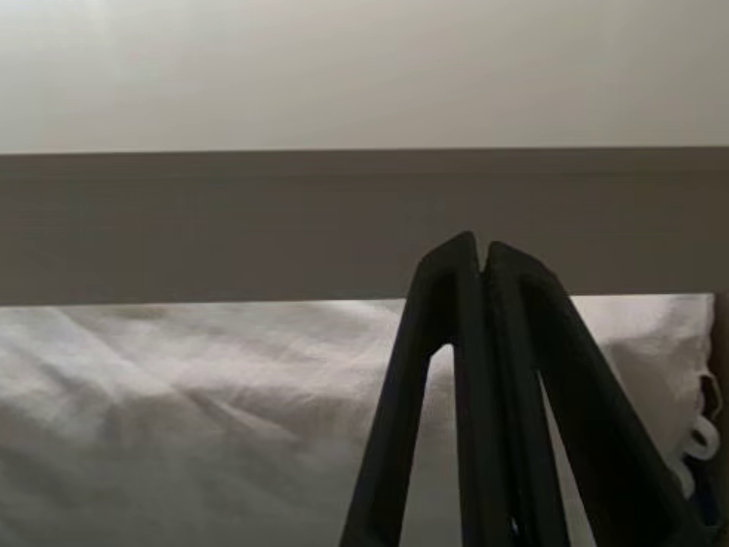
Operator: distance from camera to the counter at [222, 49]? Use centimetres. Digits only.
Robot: 52.1
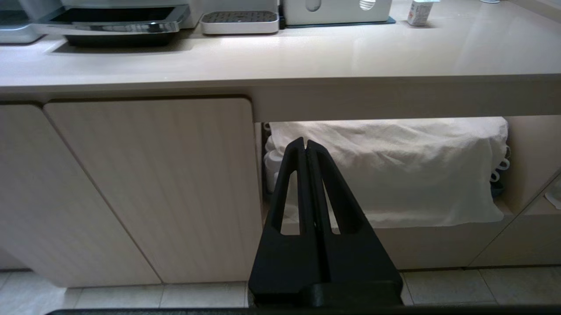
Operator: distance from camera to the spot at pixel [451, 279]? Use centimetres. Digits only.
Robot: 114.4
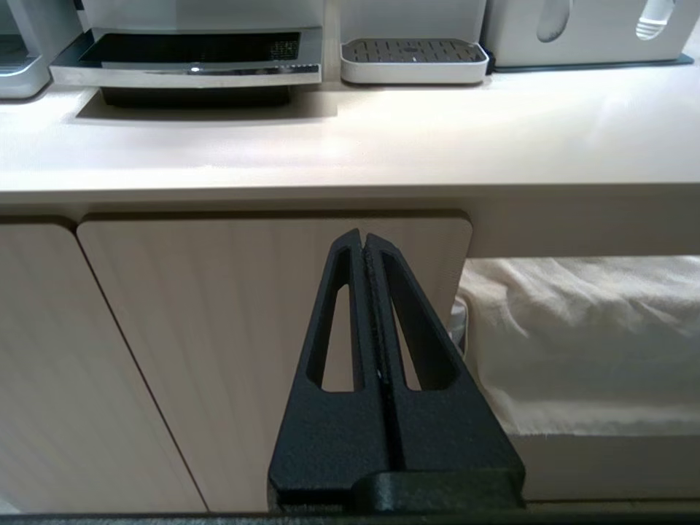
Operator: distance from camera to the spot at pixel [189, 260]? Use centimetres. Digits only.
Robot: 49.3
